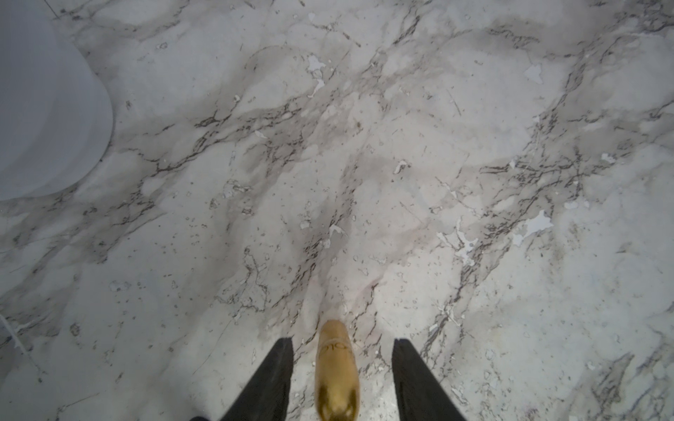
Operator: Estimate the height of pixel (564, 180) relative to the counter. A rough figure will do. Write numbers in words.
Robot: Zero centimetres.
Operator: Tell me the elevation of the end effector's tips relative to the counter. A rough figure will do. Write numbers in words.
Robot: Six centimetres.
